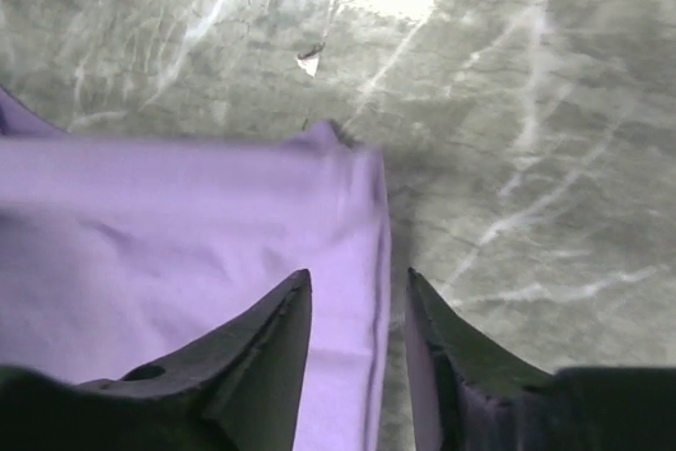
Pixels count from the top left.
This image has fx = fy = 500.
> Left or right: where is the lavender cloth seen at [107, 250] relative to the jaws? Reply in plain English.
To center on the lavender cloth seen at [107, 250], the arm must translate left.
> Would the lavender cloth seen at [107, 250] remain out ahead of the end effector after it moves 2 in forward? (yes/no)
yes
